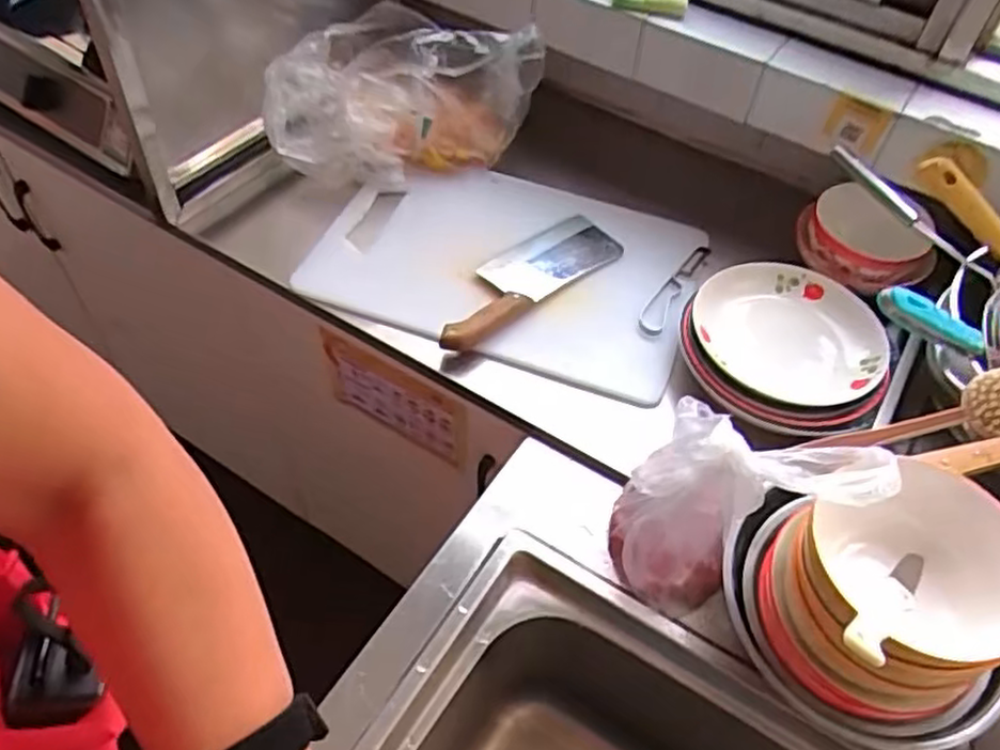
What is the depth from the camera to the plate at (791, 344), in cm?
80.2
